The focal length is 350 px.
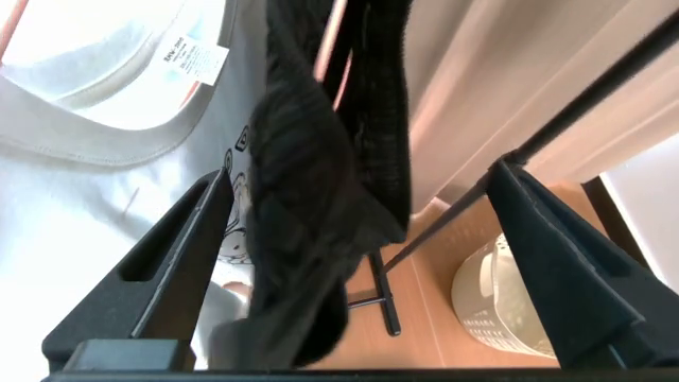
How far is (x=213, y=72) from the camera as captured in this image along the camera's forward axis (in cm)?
27.7

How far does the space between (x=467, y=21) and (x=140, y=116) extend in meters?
0.46

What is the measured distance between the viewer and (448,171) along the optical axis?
1.02 m

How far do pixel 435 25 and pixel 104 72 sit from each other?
1.503 feet

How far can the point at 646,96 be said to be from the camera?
0.83m

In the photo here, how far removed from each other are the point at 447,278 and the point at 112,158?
1.19 metres

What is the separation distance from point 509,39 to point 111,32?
1.918ft

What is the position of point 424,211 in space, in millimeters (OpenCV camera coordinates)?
(341, 84, 1340)

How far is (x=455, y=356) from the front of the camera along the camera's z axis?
1.10 m

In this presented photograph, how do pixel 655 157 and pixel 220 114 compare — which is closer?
pixel 220 114

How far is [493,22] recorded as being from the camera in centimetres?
53.3

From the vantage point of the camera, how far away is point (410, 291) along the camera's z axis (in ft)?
3.91

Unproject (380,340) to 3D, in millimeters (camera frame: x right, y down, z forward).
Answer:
(139, 484, 1105)

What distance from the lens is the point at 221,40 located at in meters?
0.27

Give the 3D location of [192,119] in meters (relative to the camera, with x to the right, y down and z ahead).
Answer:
(-0.114, -0.056, 0.271)

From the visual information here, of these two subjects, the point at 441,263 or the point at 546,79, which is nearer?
the point at 546,79

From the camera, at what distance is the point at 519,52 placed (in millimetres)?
599

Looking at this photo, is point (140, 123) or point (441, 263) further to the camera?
point (441, 263)

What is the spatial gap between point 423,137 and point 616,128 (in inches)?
25.15

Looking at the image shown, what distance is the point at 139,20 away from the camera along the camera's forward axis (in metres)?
0.20

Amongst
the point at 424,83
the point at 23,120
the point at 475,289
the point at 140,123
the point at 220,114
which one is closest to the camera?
the point at 23,120

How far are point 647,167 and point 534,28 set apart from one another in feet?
3.60

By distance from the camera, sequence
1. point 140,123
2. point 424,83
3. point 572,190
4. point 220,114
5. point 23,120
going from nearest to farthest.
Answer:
point 23,120
point 140,123
point 220,114
point 424,83
point 572,190
